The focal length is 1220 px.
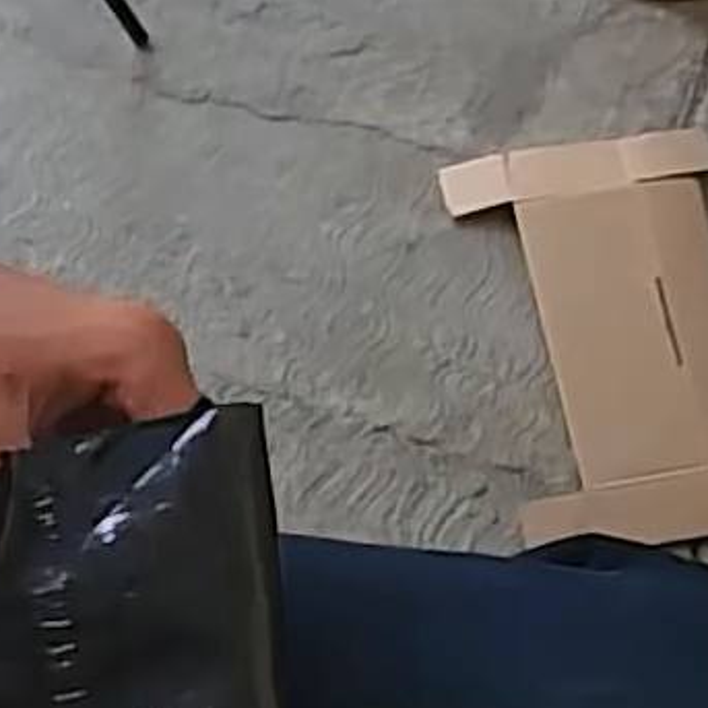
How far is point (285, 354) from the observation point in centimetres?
104.4

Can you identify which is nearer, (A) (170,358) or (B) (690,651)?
(A) (170,358)

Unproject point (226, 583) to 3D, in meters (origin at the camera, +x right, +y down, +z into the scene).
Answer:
(-0.031, 0.055, 0.290)

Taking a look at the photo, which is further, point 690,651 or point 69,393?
point 690,651

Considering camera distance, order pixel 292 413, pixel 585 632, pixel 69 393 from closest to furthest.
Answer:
pixel 69 393
pixel 585 632
pixel 292 413

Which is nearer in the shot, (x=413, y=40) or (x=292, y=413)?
(x=292, y=413)

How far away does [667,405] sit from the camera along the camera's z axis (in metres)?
1.06

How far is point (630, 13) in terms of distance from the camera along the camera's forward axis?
1.21 metres

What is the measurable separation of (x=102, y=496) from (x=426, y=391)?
757 millimetres

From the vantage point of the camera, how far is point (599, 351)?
107.4cm

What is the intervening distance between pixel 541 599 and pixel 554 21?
86.9 cm

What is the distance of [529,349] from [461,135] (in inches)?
8.34

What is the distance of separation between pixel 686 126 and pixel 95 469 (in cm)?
97.1

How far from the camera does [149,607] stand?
0.941ft

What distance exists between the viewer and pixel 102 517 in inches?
11.65

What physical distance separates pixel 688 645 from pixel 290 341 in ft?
2.18

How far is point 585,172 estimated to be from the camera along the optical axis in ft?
3.68

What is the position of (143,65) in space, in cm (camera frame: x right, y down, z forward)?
(-19.5, -26.2, 114.7)

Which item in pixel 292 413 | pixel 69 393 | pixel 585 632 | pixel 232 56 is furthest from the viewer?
pixel 232 56

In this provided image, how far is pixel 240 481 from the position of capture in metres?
0.30

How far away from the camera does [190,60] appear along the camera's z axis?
45.31 inches

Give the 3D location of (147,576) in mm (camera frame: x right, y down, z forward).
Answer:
(-50, 54, 290)

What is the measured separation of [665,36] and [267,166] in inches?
15.21
